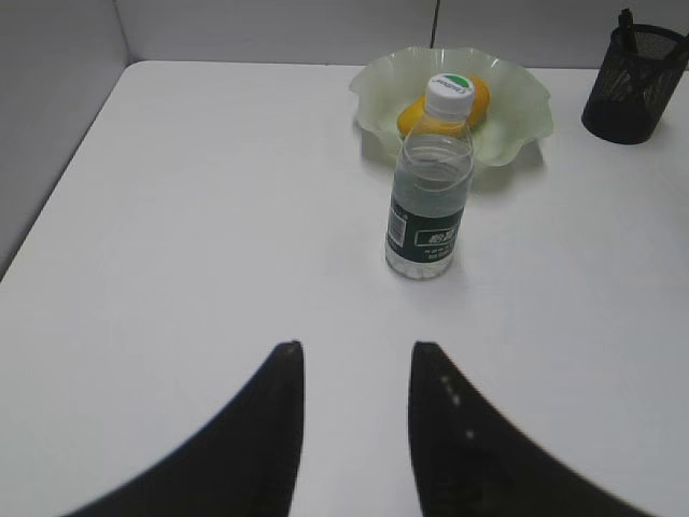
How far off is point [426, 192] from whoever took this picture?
38.3 cm.

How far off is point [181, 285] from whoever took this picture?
43.9 cm.

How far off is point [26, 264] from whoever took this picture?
45.1 cm.

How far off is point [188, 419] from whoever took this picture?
35.9 cm.

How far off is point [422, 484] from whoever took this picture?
10.5 cm.

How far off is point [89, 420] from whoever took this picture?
35.7 cm.

